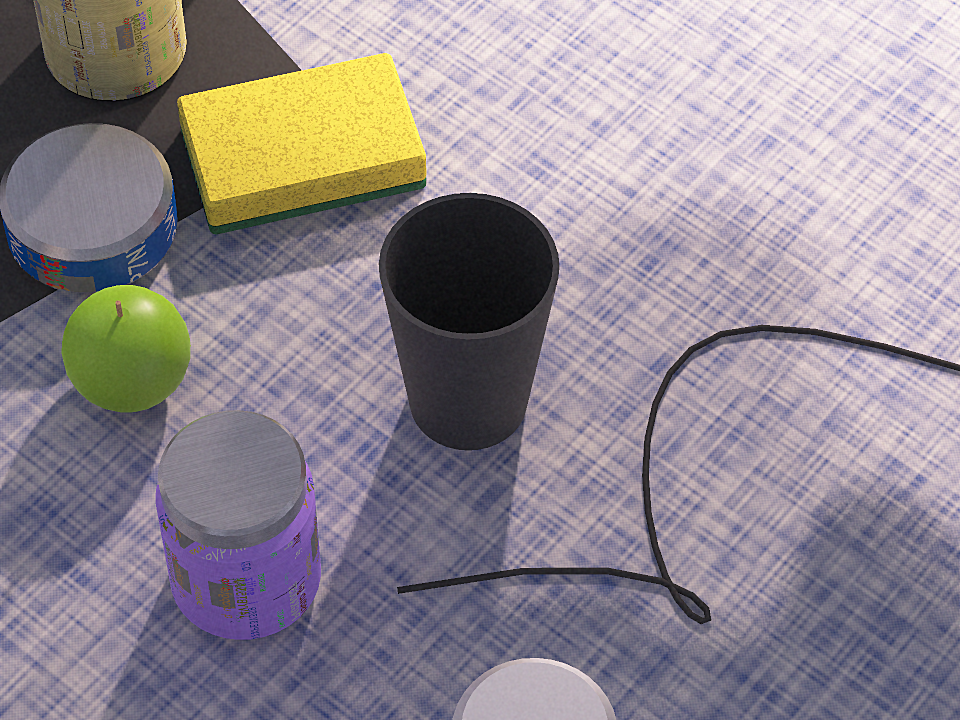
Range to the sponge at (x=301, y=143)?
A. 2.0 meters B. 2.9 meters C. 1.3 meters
C.
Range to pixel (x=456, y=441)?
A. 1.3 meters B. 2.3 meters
A.
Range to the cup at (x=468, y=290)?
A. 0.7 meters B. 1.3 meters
B.
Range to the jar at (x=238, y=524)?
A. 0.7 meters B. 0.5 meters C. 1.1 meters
C.
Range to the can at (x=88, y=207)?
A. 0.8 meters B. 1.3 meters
B.
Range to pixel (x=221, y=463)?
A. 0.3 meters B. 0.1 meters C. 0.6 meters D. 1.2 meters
D.
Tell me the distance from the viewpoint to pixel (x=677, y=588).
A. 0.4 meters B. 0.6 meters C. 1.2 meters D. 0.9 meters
C.
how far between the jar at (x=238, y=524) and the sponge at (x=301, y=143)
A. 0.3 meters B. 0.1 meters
A.
